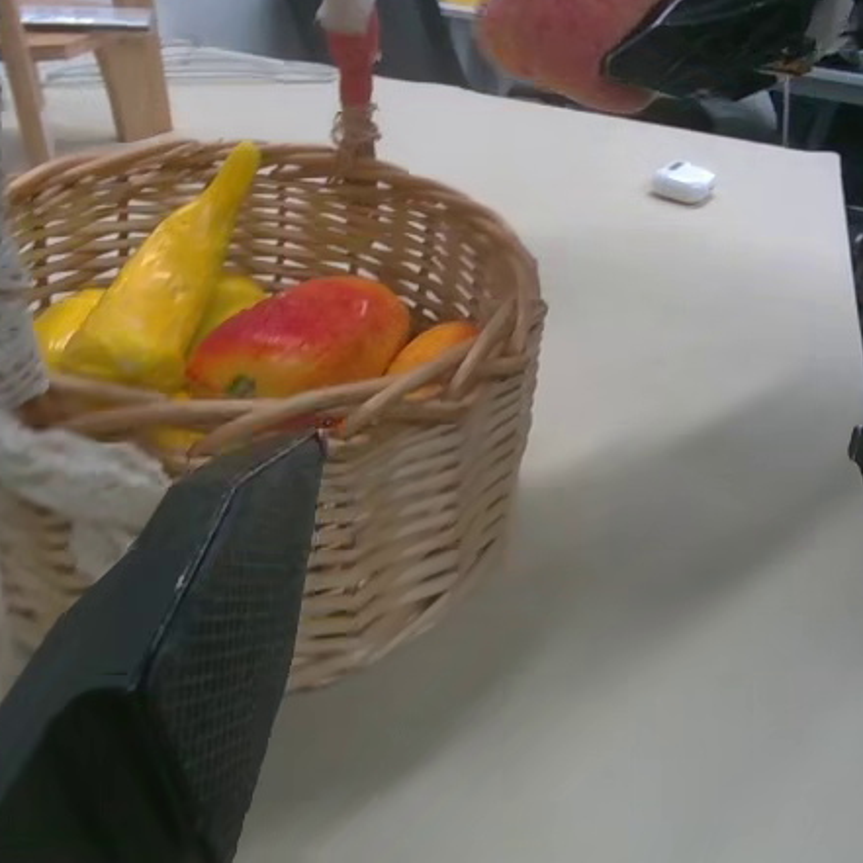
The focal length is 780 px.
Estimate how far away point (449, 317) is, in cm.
31.1
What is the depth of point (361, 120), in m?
0.30
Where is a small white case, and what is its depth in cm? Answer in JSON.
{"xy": [680, 181], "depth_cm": 63.8}
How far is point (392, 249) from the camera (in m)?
0.32
